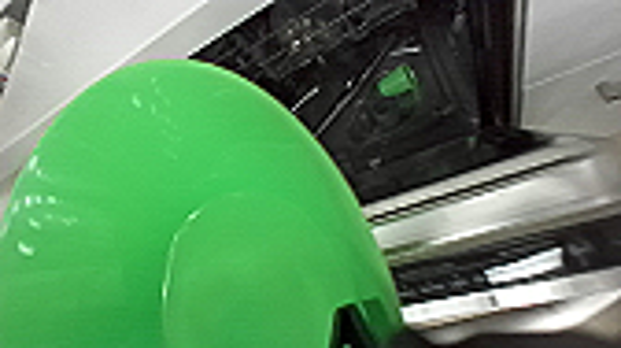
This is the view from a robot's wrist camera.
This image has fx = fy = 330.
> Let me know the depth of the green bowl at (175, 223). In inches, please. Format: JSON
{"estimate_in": 8}
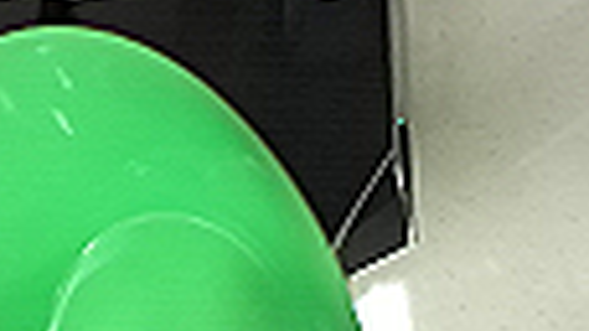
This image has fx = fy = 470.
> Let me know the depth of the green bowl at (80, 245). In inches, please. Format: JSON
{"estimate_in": 7}
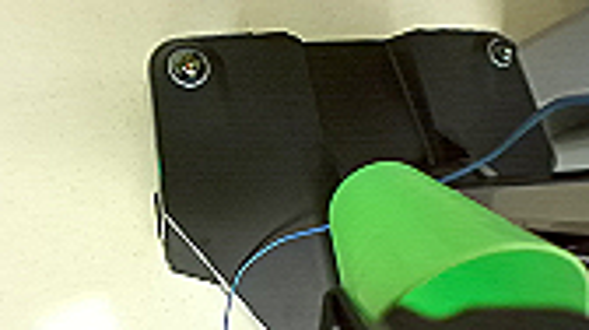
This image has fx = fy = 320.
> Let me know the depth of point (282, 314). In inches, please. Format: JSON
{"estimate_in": 15}
